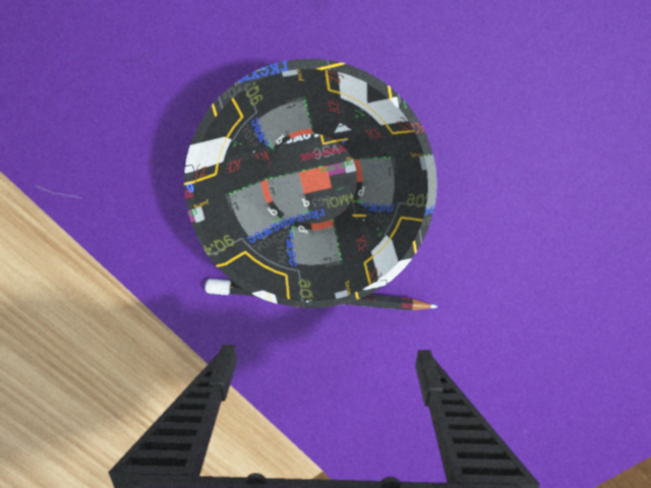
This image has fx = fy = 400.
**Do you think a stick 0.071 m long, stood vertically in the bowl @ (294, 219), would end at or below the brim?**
no

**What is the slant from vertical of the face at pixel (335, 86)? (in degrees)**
32

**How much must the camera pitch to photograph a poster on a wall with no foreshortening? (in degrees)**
71

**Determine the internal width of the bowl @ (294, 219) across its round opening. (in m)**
0.090

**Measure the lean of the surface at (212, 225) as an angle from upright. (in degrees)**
30

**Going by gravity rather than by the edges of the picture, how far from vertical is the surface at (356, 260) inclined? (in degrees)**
34

